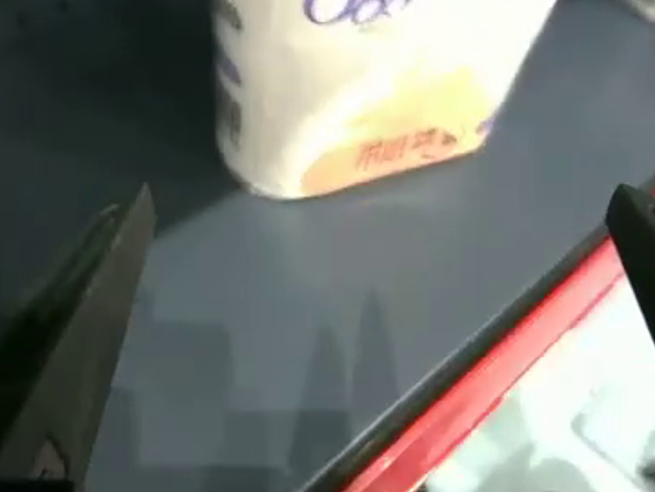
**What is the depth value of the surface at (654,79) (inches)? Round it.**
14 inches

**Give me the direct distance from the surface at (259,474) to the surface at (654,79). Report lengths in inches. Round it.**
13 inches

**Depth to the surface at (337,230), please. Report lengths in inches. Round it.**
11 inches

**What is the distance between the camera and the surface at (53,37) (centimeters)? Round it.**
35 centimeters

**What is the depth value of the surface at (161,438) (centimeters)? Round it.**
23 centimeters

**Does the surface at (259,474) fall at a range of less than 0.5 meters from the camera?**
Yes

